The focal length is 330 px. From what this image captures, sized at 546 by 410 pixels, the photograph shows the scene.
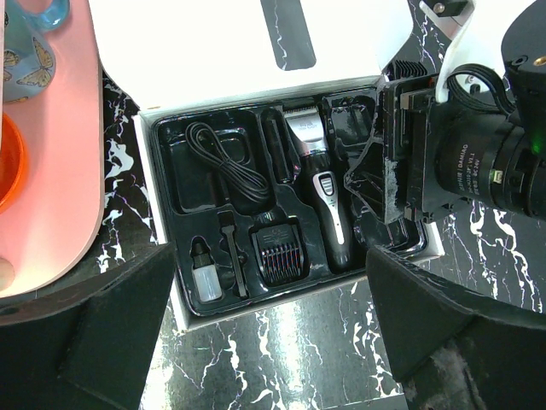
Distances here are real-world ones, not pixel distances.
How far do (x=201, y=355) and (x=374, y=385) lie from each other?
7.65 inches

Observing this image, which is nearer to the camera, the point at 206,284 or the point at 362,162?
the point at 362,162

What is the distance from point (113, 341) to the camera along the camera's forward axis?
9.3 centimetres

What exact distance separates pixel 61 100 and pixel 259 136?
0.20 meters

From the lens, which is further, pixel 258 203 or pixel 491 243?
pixel 491 243

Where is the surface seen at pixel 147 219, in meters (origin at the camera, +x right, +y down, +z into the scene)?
(-0.136, 0.013, 0.356)

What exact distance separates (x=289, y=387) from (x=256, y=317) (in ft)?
0.27

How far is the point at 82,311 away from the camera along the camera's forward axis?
0.08m

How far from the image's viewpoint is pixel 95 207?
323mm

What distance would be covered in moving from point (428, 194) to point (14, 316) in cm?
22.0

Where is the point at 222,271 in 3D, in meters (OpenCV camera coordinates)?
(-0.048, 0.059, 0.310)

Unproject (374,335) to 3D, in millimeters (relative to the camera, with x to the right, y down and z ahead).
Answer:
(114, 145, 379)

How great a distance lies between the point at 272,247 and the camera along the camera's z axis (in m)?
0.32

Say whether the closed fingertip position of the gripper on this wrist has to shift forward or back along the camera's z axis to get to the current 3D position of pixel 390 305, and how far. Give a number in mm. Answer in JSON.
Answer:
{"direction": "back", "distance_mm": 30}

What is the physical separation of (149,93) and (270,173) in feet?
0.45

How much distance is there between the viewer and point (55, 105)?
13.00 inches

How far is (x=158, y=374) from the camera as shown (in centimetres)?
33.4

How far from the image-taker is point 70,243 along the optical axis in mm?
315

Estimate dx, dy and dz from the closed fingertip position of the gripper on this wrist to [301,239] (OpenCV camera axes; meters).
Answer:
(0.029, 0.012, 0.182)

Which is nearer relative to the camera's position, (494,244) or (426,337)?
(426,337)

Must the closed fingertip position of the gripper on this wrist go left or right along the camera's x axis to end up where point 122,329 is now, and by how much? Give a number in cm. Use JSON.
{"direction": "left", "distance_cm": 4.3}

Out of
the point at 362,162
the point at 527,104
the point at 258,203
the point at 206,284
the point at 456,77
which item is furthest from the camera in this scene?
the point at 258,203

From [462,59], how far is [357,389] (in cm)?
33.6

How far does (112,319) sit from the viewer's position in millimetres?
91

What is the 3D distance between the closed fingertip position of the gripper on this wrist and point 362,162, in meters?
0.16

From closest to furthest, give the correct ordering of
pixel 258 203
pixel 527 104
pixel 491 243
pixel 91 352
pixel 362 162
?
pixel 91 352 < pixel 527 104 < pixel 362 162 < pixel 258 203 < pixel 491 243

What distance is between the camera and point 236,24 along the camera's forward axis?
1.116 ft
